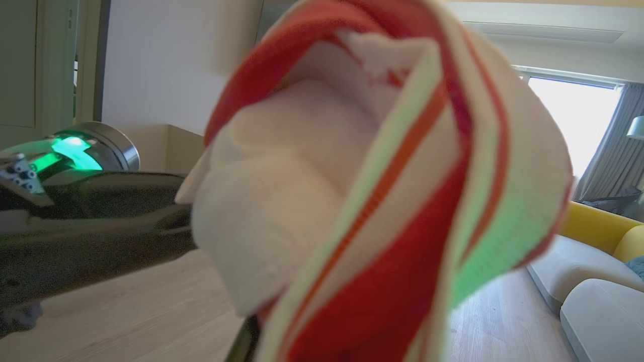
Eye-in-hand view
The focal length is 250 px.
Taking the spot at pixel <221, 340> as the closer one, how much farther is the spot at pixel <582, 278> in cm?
49.9 centimetres more distance.
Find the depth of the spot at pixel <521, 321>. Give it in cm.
It's roughly 119.9 centimetres from the lens.
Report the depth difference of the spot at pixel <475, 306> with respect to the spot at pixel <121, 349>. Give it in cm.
Estimated 61.9 centimetres.
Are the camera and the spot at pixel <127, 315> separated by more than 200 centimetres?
No
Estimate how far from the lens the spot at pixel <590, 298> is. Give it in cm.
Approximately 104.1 centimetres.
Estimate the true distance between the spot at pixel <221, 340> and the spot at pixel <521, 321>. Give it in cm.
Roughly 138.8 centimetres.
